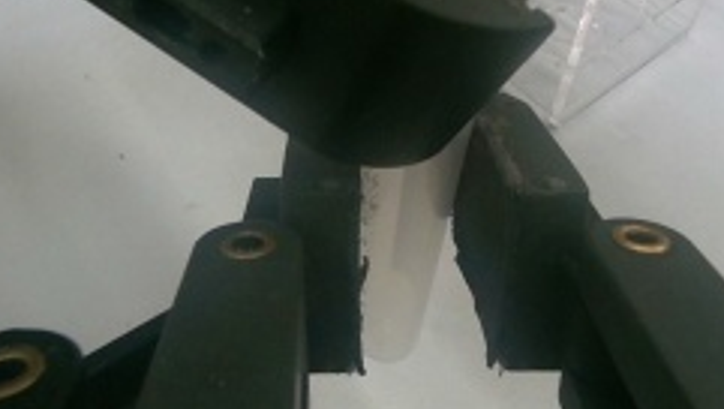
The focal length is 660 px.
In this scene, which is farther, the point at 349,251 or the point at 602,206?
the point at 602,206

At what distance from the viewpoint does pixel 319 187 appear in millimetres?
78

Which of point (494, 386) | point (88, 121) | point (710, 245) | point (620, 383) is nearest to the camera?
point (620, 383)

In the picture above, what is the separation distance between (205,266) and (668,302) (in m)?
0.05

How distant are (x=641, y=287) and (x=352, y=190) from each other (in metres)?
0.03

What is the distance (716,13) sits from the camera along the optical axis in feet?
0.87

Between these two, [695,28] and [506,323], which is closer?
[506,323]

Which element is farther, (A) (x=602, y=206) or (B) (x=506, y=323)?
(A) (x=602, y=206)

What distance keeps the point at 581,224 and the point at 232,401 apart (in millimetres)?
45

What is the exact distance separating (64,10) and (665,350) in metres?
0.28

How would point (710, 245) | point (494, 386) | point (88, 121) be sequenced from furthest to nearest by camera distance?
1. point (88, 121)
2. point (710, 245)
3. point (494, 386)

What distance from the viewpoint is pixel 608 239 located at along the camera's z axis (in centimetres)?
7.5

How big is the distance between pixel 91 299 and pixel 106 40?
0.376 feet

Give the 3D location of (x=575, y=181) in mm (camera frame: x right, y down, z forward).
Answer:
(25, -3, 78)

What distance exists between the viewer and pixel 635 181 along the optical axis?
0.745 ft

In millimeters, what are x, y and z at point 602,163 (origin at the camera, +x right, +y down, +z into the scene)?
(85, -15, 231)

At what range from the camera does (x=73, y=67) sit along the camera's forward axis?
26.0cm

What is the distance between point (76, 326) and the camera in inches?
8.15

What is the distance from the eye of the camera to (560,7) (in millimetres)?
204

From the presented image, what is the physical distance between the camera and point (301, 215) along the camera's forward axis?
78 mm

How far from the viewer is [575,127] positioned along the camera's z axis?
239 millimetres

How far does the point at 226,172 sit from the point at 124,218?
0.04 m

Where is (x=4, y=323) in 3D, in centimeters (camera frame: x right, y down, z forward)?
(-11.3, 3.7, 20.8)
